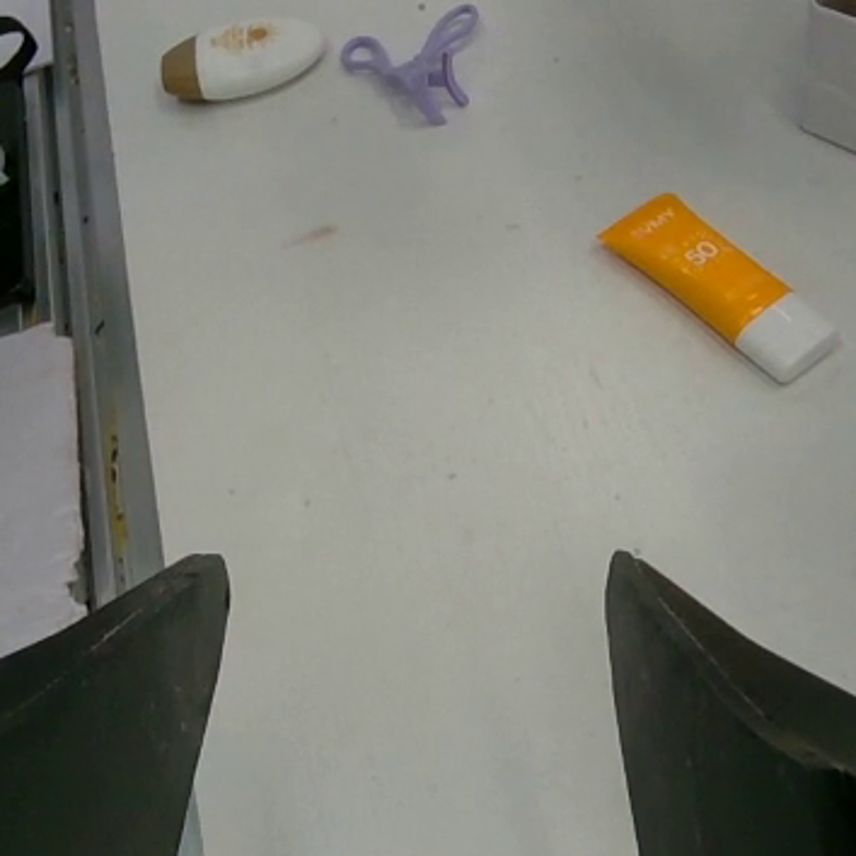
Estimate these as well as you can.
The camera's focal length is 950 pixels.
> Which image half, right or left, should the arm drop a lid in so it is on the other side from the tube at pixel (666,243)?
Left.
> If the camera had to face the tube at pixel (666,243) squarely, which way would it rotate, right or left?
Right.
